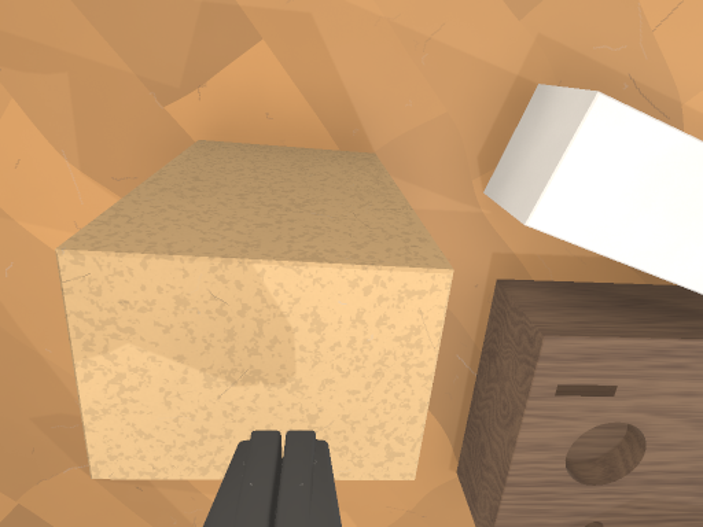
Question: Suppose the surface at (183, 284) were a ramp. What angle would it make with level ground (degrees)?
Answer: 0 degrees

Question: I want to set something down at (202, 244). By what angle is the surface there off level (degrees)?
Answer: 90 degrees

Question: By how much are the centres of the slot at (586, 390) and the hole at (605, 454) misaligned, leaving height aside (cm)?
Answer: 5 cm

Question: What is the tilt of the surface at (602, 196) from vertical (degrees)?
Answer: 90 degrees

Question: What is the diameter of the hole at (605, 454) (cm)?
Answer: 4 cm

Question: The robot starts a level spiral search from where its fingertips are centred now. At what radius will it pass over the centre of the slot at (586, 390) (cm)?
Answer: 16 cm

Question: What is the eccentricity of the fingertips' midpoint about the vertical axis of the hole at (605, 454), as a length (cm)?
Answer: 20 cm

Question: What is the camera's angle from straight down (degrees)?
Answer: 24 degrees

